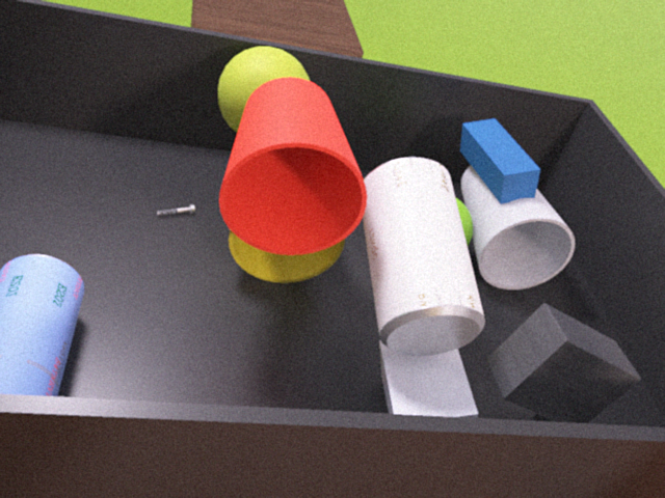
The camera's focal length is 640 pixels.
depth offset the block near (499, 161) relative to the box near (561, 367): 5.3 inches.
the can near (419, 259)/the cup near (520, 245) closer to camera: The can.
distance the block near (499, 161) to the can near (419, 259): 7.5 inches.
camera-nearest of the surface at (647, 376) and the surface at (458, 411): The surface at (458, 411).
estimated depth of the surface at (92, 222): 20.6 inches.
